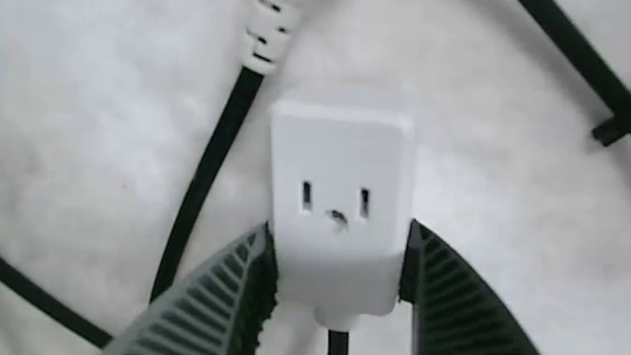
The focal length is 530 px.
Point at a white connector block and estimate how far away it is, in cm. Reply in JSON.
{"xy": [341, 143], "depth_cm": 9.8}
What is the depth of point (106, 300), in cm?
14.3
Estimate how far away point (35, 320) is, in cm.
14.7
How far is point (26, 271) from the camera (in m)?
0.141
